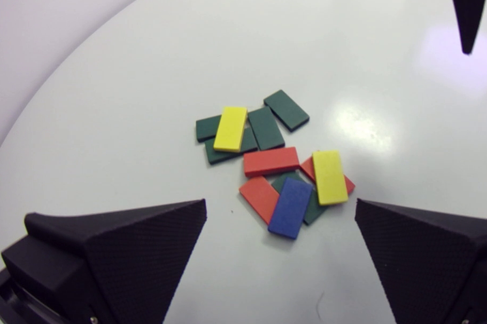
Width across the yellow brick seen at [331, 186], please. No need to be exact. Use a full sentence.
To grasp the yellow brick seen at [331, 186], the gripper must open about 2 cm.
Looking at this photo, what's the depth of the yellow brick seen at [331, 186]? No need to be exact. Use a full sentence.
Measured from the camera, the yellow brick seen at [331, 186] is 17 cm away.
